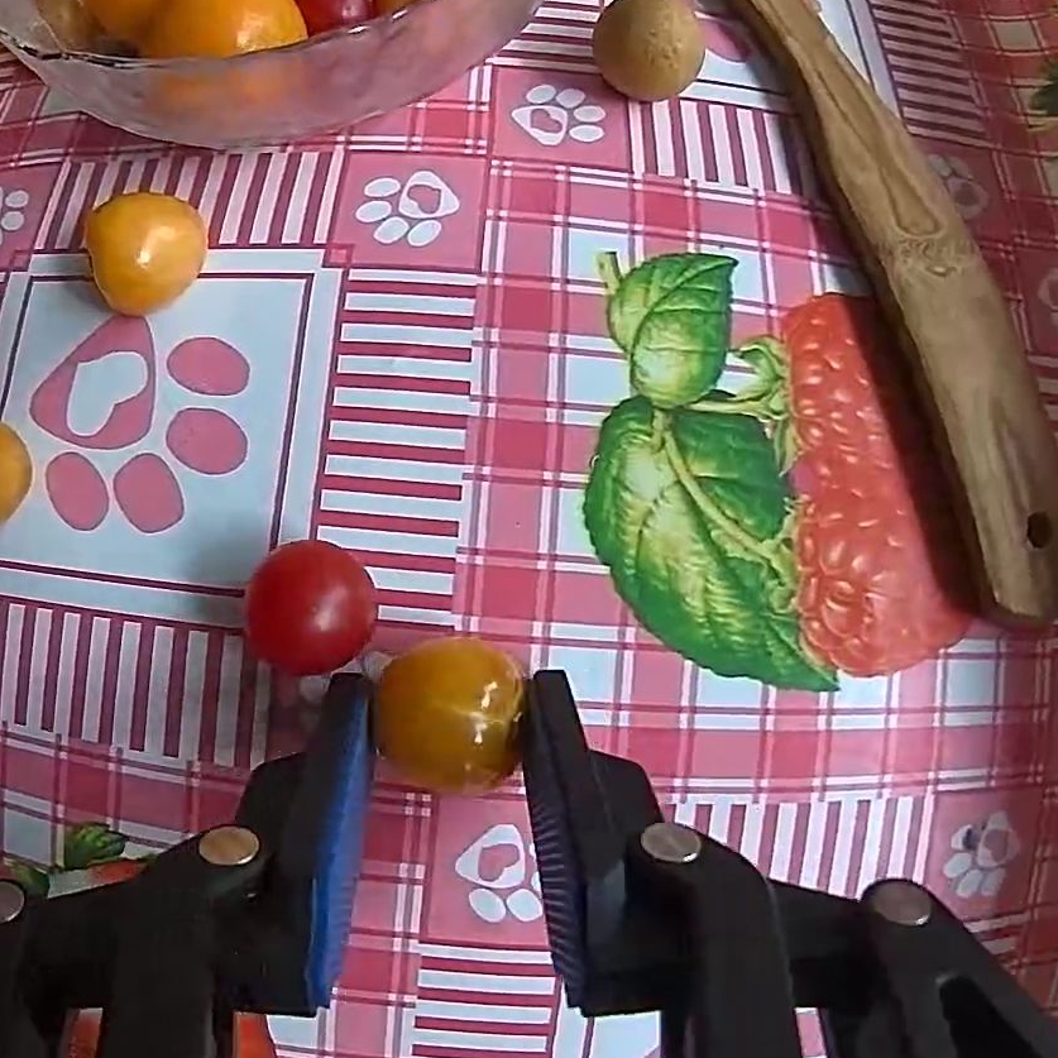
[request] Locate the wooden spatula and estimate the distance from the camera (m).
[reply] (881, 197), 0.14 meters
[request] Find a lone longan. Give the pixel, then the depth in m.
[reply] (650, 42), 0.13 meters
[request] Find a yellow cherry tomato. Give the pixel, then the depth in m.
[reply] (451, 716), 0.11 meters
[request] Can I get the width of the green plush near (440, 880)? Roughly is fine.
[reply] I can't answer that: there isn't a green plush in the photo.
